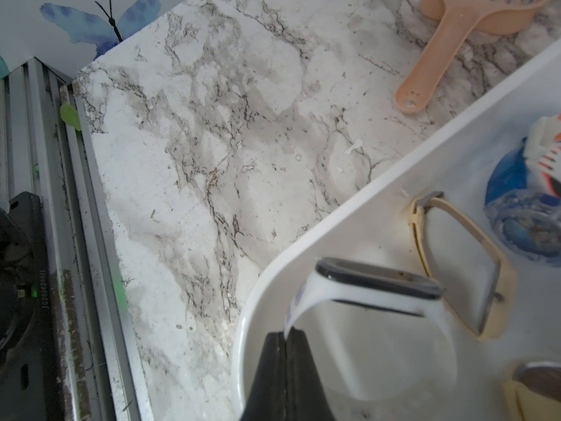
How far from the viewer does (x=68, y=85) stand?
11.80 inches

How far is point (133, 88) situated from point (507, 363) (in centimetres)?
35.7

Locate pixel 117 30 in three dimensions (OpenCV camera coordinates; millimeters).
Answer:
(-225, -231, 332)

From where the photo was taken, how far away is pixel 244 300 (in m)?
0.167

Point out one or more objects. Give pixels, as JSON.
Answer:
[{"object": "storage box", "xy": [363, 218]}, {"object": "watch", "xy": [377, 283]}]

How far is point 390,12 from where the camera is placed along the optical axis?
8.49 inches

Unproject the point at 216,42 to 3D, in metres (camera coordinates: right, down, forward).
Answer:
(-0.066, -0.162, 0.251)

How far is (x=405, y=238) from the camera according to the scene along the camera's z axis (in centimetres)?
15.5

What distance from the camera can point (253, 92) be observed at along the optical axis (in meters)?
0.221

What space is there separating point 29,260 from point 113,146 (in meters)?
0.112

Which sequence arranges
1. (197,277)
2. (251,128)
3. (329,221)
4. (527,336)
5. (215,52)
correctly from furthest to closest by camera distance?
(215,52) → (251,128) → (197,277) → (527,336) → (329,221)

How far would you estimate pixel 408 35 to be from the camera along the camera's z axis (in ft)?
0.670

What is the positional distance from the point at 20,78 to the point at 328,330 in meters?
0.427

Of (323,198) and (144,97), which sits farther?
(144,97)

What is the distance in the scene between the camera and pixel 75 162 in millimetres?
254

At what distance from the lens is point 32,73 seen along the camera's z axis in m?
0.287

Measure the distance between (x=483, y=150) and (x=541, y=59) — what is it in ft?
0.198

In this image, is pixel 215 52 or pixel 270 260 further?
pixel 215 52
